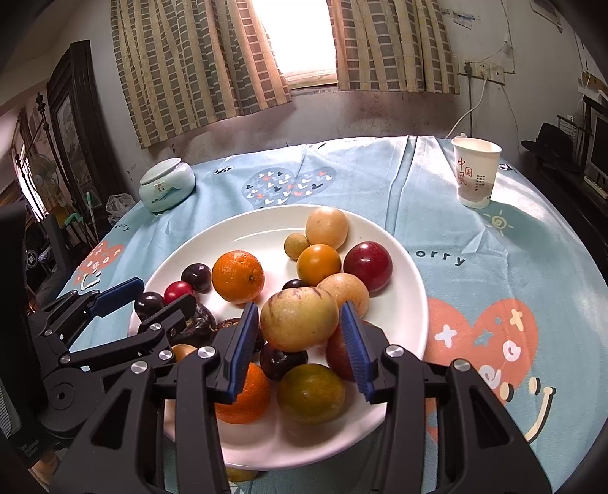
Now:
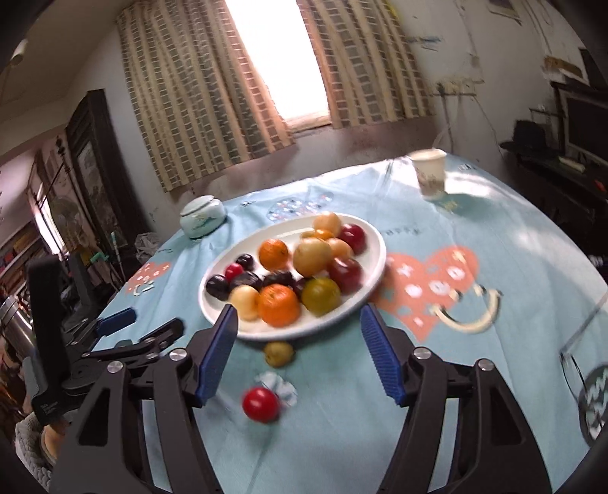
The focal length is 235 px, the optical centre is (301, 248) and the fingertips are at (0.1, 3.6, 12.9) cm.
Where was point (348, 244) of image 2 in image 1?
[362, 281]
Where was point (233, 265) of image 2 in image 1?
[177, 283]
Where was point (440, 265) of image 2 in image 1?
[493, 333]
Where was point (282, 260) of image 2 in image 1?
[250, 291]
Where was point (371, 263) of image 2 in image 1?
[398, 320]
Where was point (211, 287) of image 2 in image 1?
[141, 310]
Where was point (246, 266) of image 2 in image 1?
[198, 285]
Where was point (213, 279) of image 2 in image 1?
[144, 300]
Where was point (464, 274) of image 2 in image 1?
[521, 354]
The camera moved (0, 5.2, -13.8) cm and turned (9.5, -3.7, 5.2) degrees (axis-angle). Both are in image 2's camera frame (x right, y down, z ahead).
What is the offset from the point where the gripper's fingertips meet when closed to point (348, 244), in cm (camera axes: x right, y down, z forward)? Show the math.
Same point in image 1: (362, 281)
Lens distortion: small
With the camera's turn undone = (362, 281) rotated by (-9.5, 3.7, -5.2) degrees = (386, 316)
Disparity in y = 316 − 244 = 72 px
Pixels from centre = 316 − 248 = 68 px
Depth = (focal length × move down − pixels from centre × move ahead) ÷ disparity = (235 × 5.2 − 68 × (-13.8)) ÷ 72 = (1222 − (-938.4)) ÷ 72 = 2160.4 ÷ 72 = 30.0 cm
Right of the camera = (x − centre x) × depth ÷ focal length = (348 − 301) × 30.0 ÷ 235 = 6.0 cm
Down from the camera = (y − centre y) × depth ÷ focal length = (244 − 248) × 30.0 ÷ 235 = -0.5 cm
From the fingertips = (right, down, depth) − fingertips = (6.0, -0.5, 30.0) − (0.1, 3.6, 12.9) = (5.9, -4.1, 17.1) cm
If I closed now, would that point be between the fingertips? no
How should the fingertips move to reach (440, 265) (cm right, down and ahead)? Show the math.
Same point in image 1: (493, 333)
Lens distortion: too large to triangulate
Depth ≈ 24.5 cm
Right of the camera ≈ 16.7 cm
Down from the camera ≈ 2.1 cm
From the fingertips = (right, down, depth) − fingertips = (16.7, 2.1, 24.5) − (0.1, 3.6, 12.9) = (16.6, -1.5, 11.6) cm
If I closed now, would that point be between the fingertips? no
